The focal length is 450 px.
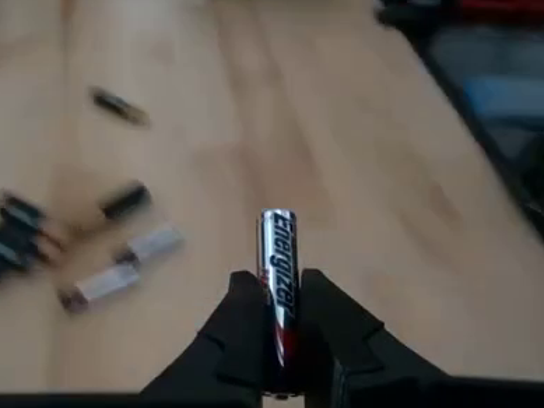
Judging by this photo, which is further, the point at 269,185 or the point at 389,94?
the point at 389,94

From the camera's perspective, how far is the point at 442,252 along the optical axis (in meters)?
0.320

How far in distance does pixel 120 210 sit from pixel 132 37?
19.3 centimetres

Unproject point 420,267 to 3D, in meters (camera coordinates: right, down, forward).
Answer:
(0.096, 0.042, 0.308)

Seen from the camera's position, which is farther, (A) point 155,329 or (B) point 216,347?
(A) point 155,329

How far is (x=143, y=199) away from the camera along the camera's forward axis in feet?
0.912

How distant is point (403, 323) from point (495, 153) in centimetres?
19.4

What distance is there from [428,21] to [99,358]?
47.9cm

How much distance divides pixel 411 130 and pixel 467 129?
2.20 inches

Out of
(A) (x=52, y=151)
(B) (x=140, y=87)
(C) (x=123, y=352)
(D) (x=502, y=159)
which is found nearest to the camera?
(C) (x=123, y=352)

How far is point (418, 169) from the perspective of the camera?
36.6cm

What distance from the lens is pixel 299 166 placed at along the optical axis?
1.108ft

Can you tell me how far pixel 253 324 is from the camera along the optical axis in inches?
3.03

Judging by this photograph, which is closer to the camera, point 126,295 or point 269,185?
point 126,295

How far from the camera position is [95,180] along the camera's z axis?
28.6cm

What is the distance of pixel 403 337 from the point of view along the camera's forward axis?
0.893 ft

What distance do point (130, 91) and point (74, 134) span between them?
2.43 inches

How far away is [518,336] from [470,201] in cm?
10.5

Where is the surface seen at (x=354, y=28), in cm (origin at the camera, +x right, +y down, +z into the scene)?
(8.2, -17.8, 47.5)

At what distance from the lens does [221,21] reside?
0.431 meters

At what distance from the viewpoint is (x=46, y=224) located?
0.813 feet

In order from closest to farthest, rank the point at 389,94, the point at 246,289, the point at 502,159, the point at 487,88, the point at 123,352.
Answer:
1. the point at 246,289
2. the point at 123,352
3. the point at 502,159
4. the point at 389,94
5. the point at 487,88

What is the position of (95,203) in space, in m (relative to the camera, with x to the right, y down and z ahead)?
(-0.112, -0.001, 0.276)
